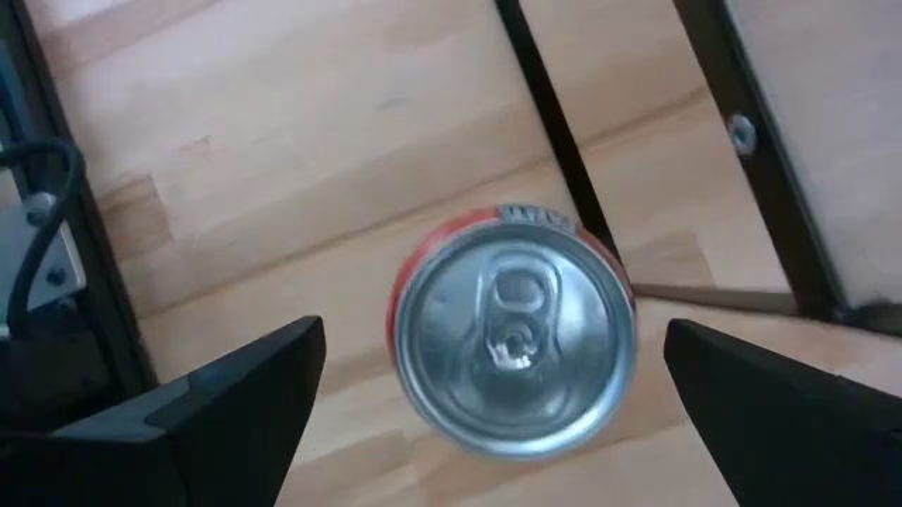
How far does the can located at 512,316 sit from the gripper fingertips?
The can located at 512,316 is located 0.9 cm from the end effector's fingertips.

